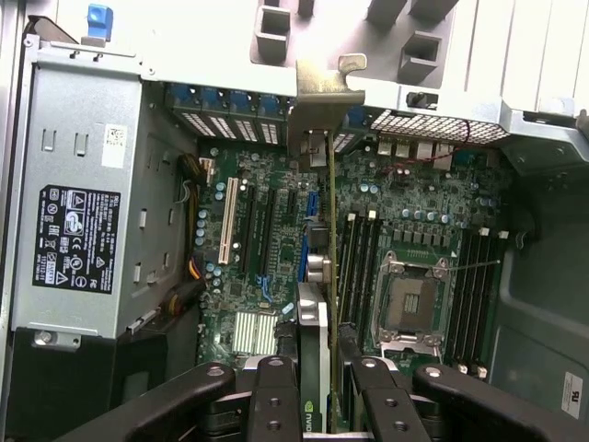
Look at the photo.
What's the actual width across the labelled power supply, in centimeters? Use a full sentence.
Answer: To fit around the labelled power supply, the fingers should spread 13.3 cm.
Tell me: the labelled power supply or the gpu, which is nearer the camera? Use a full sentence.
Answer: Between the labelled power supply and the gpu, the one closer to the camera is the gpu.
